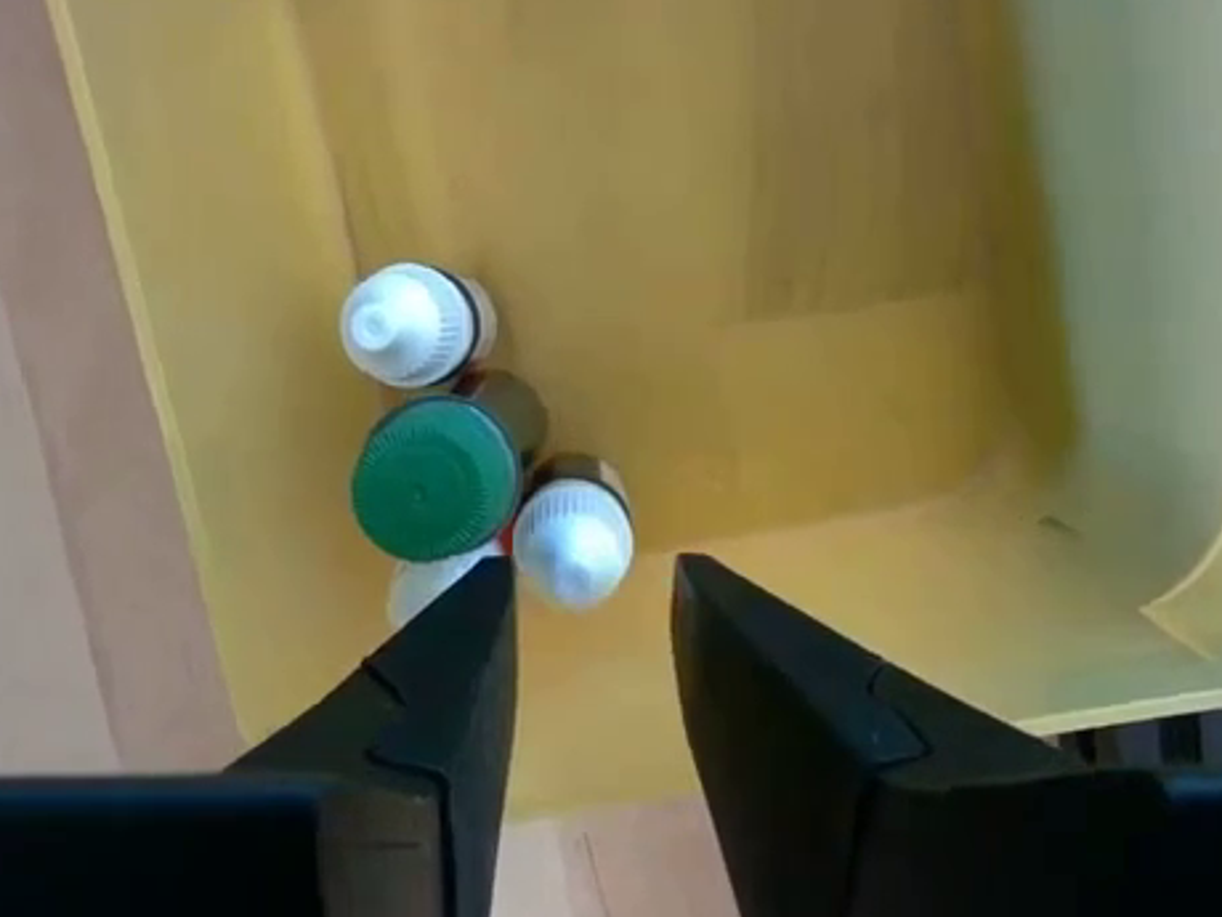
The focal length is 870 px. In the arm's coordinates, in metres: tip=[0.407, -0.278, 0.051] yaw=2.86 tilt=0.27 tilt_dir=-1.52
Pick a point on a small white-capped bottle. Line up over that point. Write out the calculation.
Small white-capped bottle: pixel (572, 538)
Where the gripper would land: (613, 589)
Offset right in the picture ≈ -0.006 m
Offset up in the picture ≈ 0.007 m
Picture right, in the arm's axes = (cos(yaw), sin(yaw)) = (cos(2.86), sin(2.86)) = (-0.961, 0.278)
Picture up, in the arm's axes = (-sin(yaw), cos(yaw)) = (-0.278, -0.961)
Move = offset right · picture right + offset up · picture up = -0.006 · (-0.961, 0.278) + 0.007 · (-0.278, -0.961) = (0.004, -0.008) m
Target = tip + move = (0.407, -0.278) + (0.004, -0.008) = (0.411, -0.286) m
Length of the move = √(0.004² + (-0.008)²) = 0.009 m
Already lined up (within 0.02 m)? 0.009 < 0.02, so yes
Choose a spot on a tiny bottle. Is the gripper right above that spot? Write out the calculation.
Tiny bottle: pixel (455, 445)
Where the gripper would land: (613, 589)
Offset right in the picture ≈ -0.018 m
Offset up in the picture ≈ 0.021 m
Picture right, in the arm's axes = (cos(yaw), sin(yaw)) = (cos(2.86), sin(2.86)) = (-0.961, 0.278)
Picture up, in the arm's axes = (-sin(yaw), cos(yaw)) = (-0.278, -0.961)
Move = offset right · picture right + offset up · picture up = -0.018 · (-0.961, 0.278) + 0.021 · (-0.278, -0.961) = (0.011, -0.025) m
Target = tip + move = (0.407, -0.278) + (0.011, -0.025) = (0.418, -0.303) m
Length of the move = √(0.011² + (-0.025)²) = 0.027 m
Lined up (within 0.02 m)? 0.027 ≥ 0.02, so no
